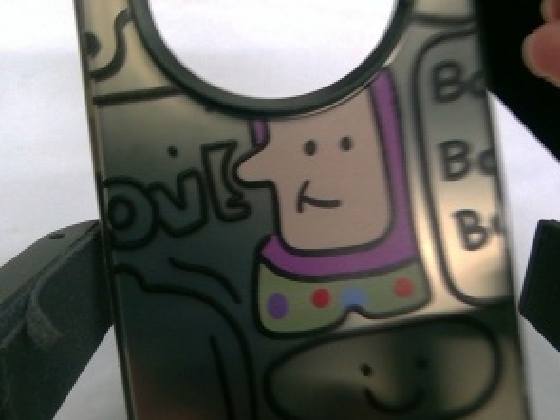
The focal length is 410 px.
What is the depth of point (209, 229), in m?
0.076
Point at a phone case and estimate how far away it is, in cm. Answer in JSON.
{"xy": [302, 211], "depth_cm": 7.6}
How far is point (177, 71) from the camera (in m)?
0.076
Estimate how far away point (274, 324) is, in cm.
7.6
